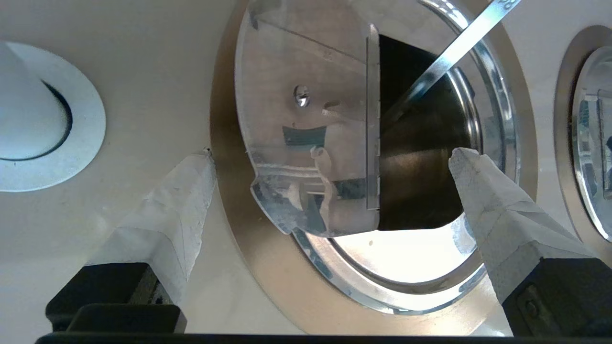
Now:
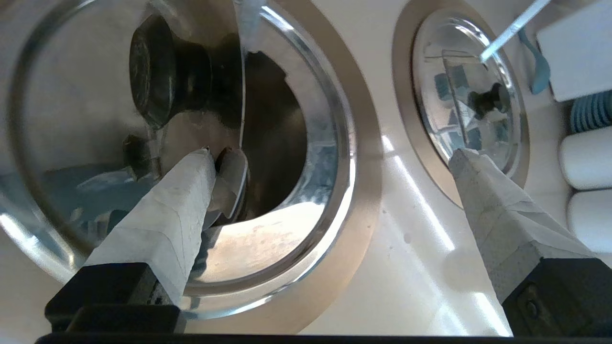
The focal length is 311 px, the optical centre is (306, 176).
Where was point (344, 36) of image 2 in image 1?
[521, 64]
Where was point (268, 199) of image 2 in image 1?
[446, 212]
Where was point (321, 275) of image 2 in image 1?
[477, 293]
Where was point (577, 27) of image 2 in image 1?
out of view
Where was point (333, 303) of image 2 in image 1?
[481, 322]
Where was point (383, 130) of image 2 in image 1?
[538, 162]
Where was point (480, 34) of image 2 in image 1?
out of view
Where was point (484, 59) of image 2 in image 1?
out of view
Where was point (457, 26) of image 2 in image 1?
out of view
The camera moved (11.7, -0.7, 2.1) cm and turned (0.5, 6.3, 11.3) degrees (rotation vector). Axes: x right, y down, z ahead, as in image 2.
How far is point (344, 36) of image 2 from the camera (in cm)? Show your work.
Same point in image 1: (521, 64)
Lens distortion: small
Corrected for the turn = (521, 64) rotated by (-0.5, -6.3, -11.3) degrees = (450, 40)
Shift in x = 450 − 344 = 106 px
Pixels from centre = 450 − 306 = 144 px
Depth = (focal length × move right − pixels from centre × move ahead) / shift = (311 × 11.7 − 144 × 2.1) / 106 = (3638.7 − 302.4) / 106 = 3336.3 / 106 = 31.5 cm
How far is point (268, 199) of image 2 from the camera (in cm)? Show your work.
Same point in image 1: (446, 212)
Lens distortion: small
Corrected for the turn = (446, 212) rotated by (-0.5, -6.3, -11.3) degrees = (411, 189)
Shift in x = 411 − 268 = 143 px
Pixels from centre = 411 − 306 = 105 px
Depth = (focal length × move right − pixels from centre × move ahead) / shift = (311 × 11.7 − 105 × 2.1) / 143 = (3638.7 − 220.5) / 143 = 3418.2 / 143 = 23.9 cm
